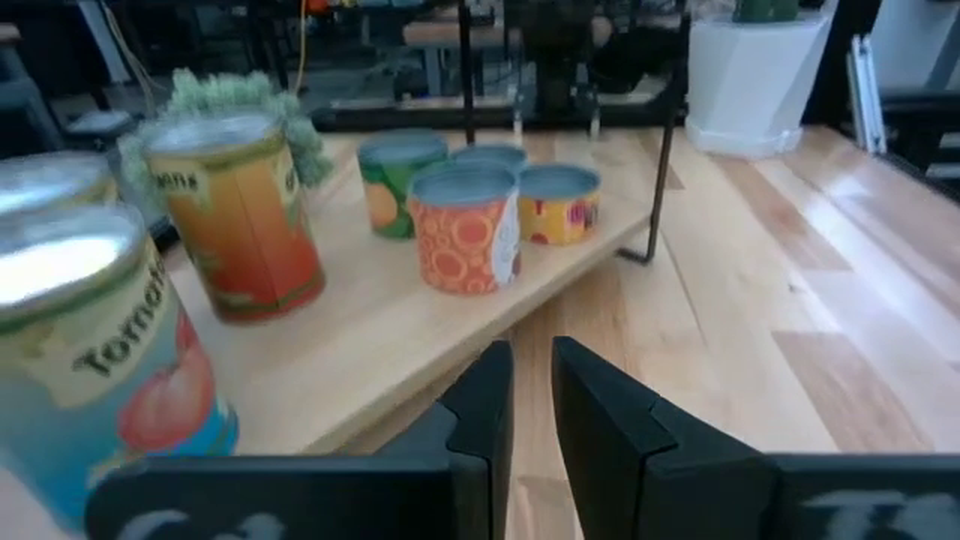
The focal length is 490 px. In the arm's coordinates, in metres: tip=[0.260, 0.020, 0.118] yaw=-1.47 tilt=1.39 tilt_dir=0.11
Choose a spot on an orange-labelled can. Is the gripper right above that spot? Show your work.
Orange-labelled can: pixel (218, 156)
Where the gripper would land: below the image
Gap right in the image ≈ -0.133 m
Gap up in the image ≈ 0.134 m
Image right, in the arm's axes = (cos(yaw), sin(yaw)) = (cos(-1.47), sin(-1.47)) = (0.101, -0.995)
Image up, in the arm's axes = (-sin(yaw), cos(yaw)) = (0.995, 0.101)
Move = gap right × image right + gap up × image up = -0.133 × (0.101, -0.995) + 0.134 × (0.995, 0.101) = (0.120, 0.146) m
Target = tip + move = (0.260, 0.020) + (0.120, 0.146) = (0.380, 0.166) m
Distance to move = √(0.120² + 0.146²) = 0.189 m
Lined up (within 0.02 m)? 0.189 ≥ 0.02, so no
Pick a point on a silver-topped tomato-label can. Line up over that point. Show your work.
Silver-topped tomato-label can: pixel (111, 399)
Where the gripper would land: below the image
Gap right in the image ≈ -0.126 m
Gap up in the image ≈ 0.023 m
Image right, in the arm's axes = (cos(yaw), sin(yaw)) = (cos(-1.47), sin(-1.47)) = (0.101, -0.995)
Image up, in the arm's axes = (-sin(yaw), cos(yaw)) = (0.995, 0.101)
Move = gap right × image right + gap up × image up = -0.126 × (0.101, -0.995) + 0.023 × (0.995, 0.101) = (0.010, 0.128) m
Target = tip + move = (0.260, 0.020) + (0.010, 0.128) = (0.270, 0.148) m
Distance to move = √(0.010² + 0.128²) = 0.128 m
Lined up to begin with (within 0.02 m)? 0.128 ≥ 0.02, so no
